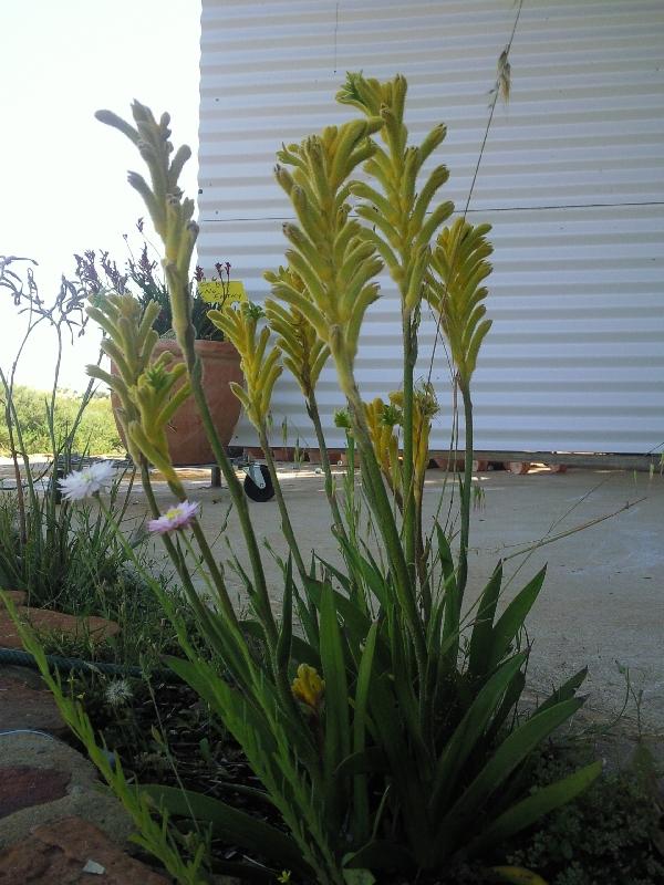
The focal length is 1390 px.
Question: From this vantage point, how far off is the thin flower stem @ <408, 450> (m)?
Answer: Estimated at 1.36 metres.

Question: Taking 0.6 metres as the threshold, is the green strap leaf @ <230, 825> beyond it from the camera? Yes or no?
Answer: Yes

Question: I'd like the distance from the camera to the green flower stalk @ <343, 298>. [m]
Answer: Looks like 1.22 metres.

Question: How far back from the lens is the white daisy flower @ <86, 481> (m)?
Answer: The camera is 1.23 metres from the white daisy flower @ <86, 481>.

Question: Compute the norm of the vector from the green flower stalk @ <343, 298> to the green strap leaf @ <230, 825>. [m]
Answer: Just about 0.52 metres.

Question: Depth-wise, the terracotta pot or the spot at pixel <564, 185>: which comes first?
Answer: the terracotta pot

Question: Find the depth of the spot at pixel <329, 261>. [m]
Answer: I'd estimate 1.23 metres.

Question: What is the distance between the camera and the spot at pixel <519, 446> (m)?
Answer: Depth: 5.63 metres.

